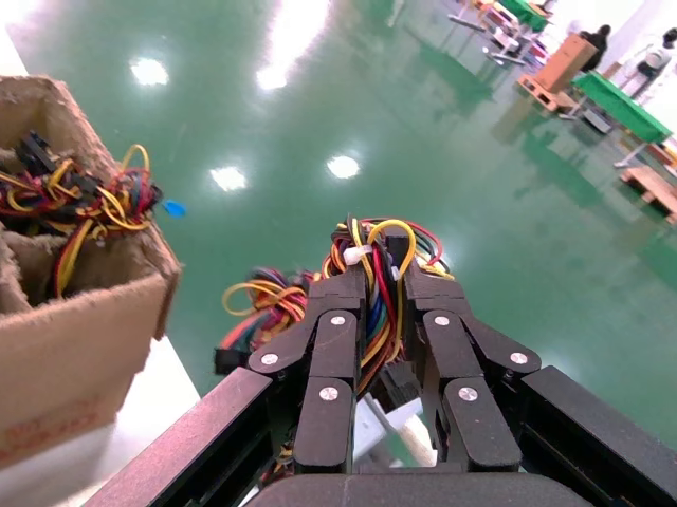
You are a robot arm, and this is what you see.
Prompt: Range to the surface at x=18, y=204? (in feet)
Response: about 1.2 ft

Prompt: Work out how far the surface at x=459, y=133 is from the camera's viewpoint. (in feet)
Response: about 12.0 ft

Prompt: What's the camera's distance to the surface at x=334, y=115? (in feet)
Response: about 9.8 ft

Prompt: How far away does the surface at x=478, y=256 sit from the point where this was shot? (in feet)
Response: about 8.5 ft

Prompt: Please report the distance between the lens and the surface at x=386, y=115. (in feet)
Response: about 11.0 ft

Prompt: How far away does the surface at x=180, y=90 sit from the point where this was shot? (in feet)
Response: about 7.8 ft

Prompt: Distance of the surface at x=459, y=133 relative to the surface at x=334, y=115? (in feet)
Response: about 3.9 ft

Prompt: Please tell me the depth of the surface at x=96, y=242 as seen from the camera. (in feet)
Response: about 1.2 ft

